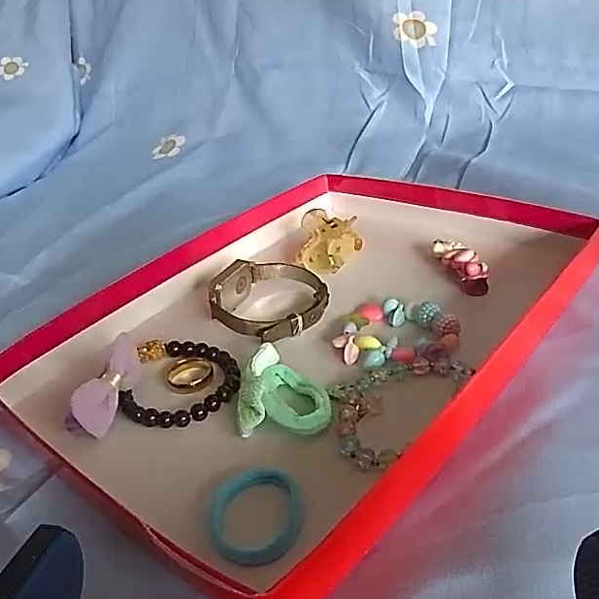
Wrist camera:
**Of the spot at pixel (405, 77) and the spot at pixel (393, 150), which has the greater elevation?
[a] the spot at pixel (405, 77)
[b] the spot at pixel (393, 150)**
a

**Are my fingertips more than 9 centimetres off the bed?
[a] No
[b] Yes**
a

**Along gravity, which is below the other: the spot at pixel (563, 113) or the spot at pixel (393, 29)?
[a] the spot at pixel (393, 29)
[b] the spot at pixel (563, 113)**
b

